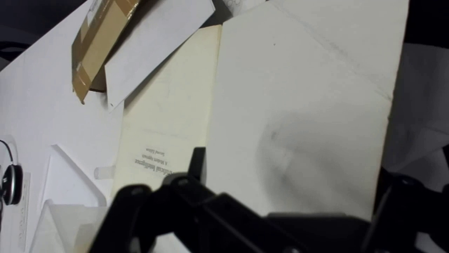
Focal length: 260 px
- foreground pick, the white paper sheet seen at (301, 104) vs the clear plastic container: The white paper sheet.
